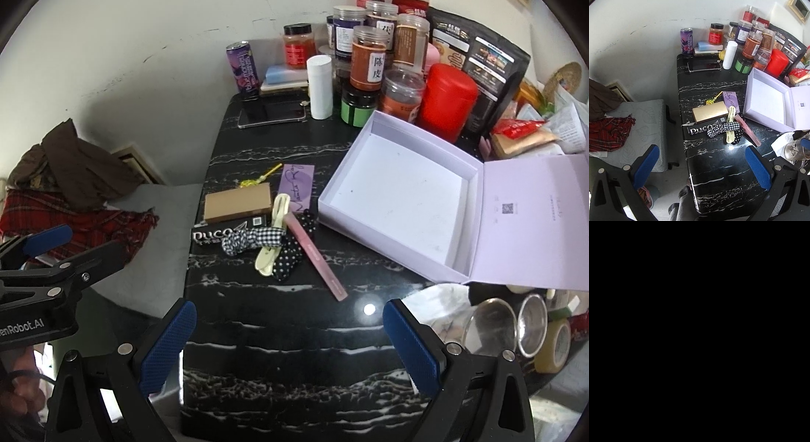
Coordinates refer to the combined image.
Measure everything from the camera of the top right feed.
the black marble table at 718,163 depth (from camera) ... 269 mm
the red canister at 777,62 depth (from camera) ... 336 mm
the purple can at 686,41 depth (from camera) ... 399 mm
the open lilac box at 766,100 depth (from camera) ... 370 mm
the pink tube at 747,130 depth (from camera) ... 290 mm
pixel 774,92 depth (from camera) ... 393 mm
